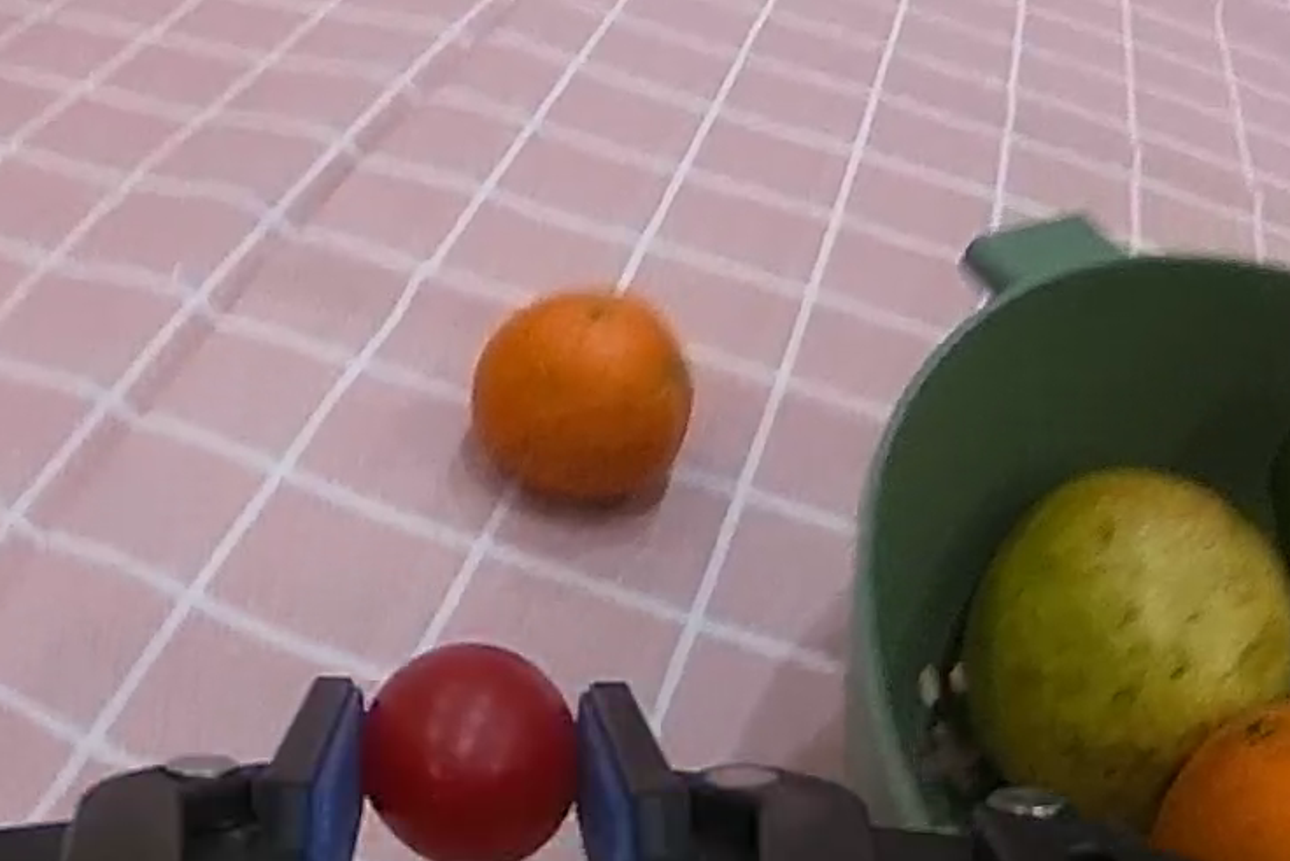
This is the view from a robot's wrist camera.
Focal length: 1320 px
If the arm drove the camera straight at either of the red tomato at <468, 753> or the loose orange at <582, 393> at the same speed, which would leave less time to stop before impact?
the red tomato
Suppose the yellow-green fruit at <1134, 618> and the red tomato at <468, 753> swapped spots. In the image, which side of the yellow-green fruit at <1134, 618> would the red tomato at <468, 753> then be on: left or right?
right
Dragging both straight at the camera, does the loose orange at <582, 393> reach it before the red tomato at <468, 753>?
no
Cutting a strip off one side of this photo to lose the red tomato at <468, 753> but keep the yellow-green fruit at <1134, 618>, which side should I cut, left or right?
left
